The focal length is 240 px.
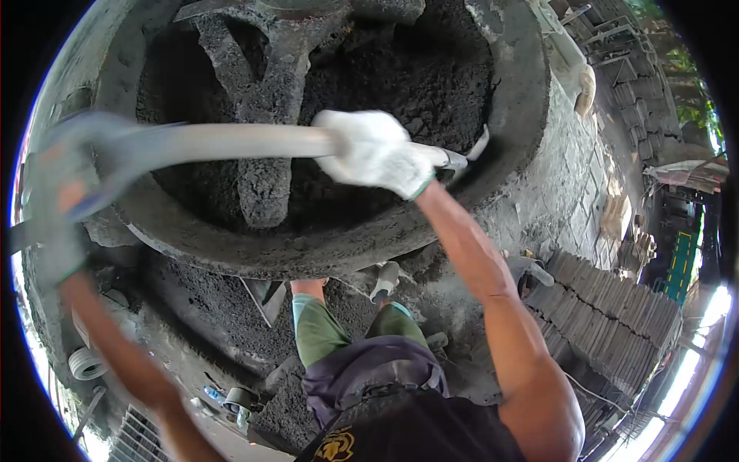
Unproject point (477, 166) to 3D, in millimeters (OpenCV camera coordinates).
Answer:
(307, -204, 639)

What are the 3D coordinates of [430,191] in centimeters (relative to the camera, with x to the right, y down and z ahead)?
(7.2, -5.6, 29.7)

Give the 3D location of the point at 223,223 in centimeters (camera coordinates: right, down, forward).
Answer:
(-44.0, -3.2, 58.9)

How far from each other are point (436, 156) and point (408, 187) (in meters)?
0.173

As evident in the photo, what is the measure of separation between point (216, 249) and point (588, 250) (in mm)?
3362

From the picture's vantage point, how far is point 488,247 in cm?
29.6

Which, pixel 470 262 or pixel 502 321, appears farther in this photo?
pixel 470 262

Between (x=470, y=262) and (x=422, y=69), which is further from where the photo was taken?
(x=422, y=69)

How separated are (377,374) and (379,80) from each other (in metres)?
0.823

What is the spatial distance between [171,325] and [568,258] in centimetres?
339.6

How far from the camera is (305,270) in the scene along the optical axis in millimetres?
450

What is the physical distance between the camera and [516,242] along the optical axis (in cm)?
161.5

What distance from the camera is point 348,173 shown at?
0.275 m

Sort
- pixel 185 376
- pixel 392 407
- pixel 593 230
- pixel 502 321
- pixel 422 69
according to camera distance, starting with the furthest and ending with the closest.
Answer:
pixel 593 230 → pixel 185 376 → pixel 422 69 → pixel 392 407 → pixel 502 321

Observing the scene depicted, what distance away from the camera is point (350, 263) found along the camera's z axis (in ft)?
1.537

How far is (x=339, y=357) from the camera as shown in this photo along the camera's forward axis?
1.669ft

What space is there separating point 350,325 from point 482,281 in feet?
4.700

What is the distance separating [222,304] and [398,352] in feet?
3.924

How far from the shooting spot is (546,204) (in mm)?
1652

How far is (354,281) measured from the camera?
49.06 inches

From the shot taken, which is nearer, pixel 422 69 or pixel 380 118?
pixel 380 118

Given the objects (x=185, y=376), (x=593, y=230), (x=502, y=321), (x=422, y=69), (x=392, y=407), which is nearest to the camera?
(x=502, y=321)

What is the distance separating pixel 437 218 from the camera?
298 millimetres
